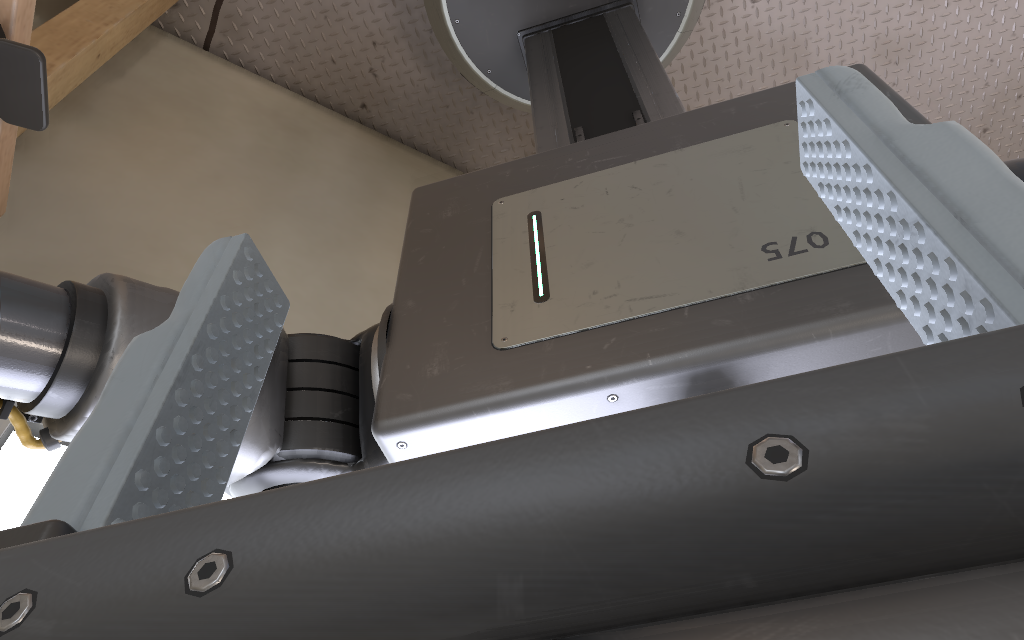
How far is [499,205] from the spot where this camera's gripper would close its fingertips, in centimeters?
37.9

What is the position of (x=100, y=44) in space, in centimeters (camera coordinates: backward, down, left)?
(-121.7, -45.3, 67.7)

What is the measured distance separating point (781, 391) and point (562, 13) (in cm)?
145.4

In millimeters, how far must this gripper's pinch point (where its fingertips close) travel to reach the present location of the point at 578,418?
245

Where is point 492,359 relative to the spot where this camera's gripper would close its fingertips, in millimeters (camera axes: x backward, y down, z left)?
(-249, 46, 12)

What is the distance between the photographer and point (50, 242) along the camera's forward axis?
3.462 ft

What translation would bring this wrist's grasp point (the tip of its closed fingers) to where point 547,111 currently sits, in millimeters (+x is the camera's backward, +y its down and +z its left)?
(-962, -289, -52)

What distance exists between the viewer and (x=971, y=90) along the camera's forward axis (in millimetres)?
1769

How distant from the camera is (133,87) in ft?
4.690

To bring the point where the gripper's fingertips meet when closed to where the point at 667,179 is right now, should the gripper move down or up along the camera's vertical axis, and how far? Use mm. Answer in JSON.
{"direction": "up", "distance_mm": 68}

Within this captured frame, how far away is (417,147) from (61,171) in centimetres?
83.7

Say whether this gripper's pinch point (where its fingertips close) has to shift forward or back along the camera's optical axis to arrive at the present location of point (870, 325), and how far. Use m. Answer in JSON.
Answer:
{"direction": "forward", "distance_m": 0.198}

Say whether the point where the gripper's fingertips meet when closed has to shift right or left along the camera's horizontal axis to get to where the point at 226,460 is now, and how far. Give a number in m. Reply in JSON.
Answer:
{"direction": "left", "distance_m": 0.050}

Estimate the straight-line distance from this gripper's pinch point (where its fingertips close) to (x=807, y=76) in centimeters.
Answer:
5.8

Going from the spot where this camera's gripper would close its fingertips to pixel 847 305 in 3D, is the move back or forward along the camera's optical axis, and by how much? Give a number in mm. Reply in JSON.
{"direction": "forward", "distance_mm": 204}

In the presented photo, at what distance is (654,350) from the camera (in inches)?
14.54

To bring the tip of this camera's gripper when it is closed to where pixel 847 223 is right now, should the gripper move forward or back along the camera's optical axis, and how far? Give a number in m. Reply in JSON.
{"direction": "back", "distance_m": 0.026}

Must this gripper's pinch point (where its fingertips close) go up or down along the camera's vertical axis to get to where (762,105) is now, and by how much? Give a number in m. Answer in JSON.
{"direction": "up", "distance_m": 0.129}

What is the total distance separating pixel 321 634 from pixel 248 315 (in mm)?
97

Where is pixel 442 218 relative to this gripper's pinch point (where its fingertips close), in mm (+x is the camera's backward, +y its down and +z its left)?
(-387, -50, 52)
